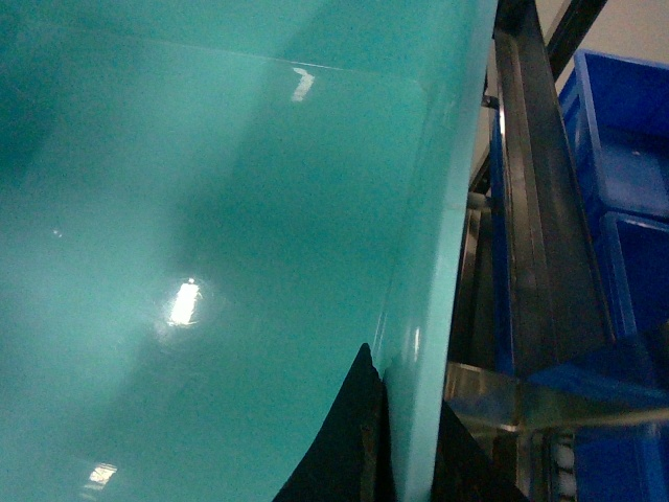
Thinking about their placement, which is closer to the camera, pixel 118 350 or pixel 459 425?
pixel 459 425

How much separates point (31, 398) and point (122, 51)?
0.532 ft

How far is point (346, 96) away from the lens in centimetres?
19.2

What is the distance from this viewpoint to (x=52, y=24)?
0.207m

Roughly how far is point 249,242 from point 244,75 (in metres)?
0.084

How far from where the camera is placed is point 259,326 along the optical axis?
6.38 inches

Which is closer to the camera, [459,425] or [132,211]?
[459,425]

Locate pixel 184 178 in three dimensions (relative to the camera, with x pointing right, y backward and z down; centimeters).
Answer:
(-6.9, -18.2, -3.5)

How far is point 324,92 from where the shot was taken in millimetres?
194

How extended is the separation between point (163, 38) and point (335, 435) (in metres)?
0.213

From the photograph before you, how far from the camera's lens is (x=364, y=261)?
0.172 meters

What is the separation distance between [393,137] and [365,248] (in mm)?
54

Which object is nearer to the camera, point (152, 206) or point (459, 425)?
point (459, 425)

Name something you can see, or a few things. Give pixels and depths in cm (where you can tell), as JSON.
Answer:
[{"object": "sloped rail", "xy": [523, 208]}, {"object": "bin wall", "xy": [210, 208], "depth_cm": 17.8}]

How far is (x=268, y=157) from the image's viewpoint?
7.25 inches

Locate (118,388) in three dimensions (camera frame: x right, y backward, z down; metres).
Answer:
(-0.085, -0.156, 0.049)

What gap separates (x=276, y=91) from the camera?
0.194 meters

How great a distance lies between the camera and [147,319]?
0.164m
